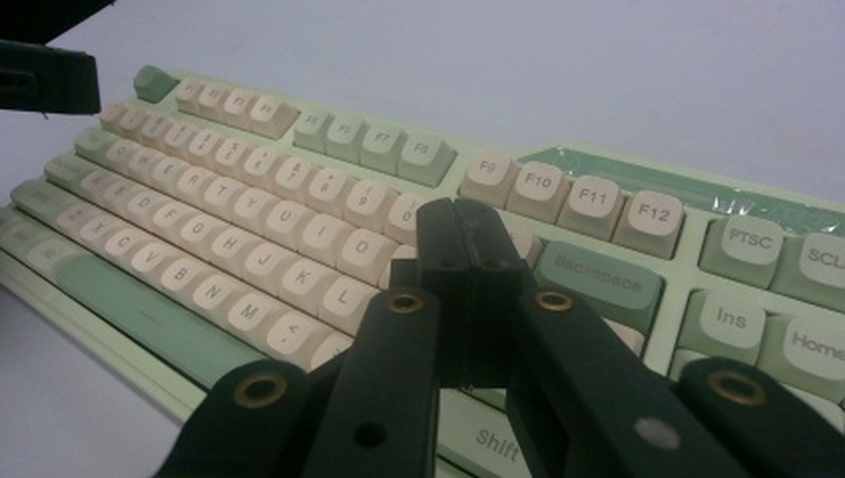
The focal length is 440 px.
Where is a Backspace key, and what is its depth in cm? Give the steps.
Location: (598, 273)
Edges: (541, 257), (656, 306)
Apparent size = sqrt((656 - 541)^2 + (306 - 257)^2) = 125 px
True size: about 3.5 cm
Distance from the camera = focal length * true size / apparent size = 440 * 3.5 / 125 = 12.3 cm
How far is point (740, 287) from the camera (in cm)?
12.4
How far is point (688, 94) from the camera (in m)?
0.217
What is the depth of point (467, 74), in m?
0.257
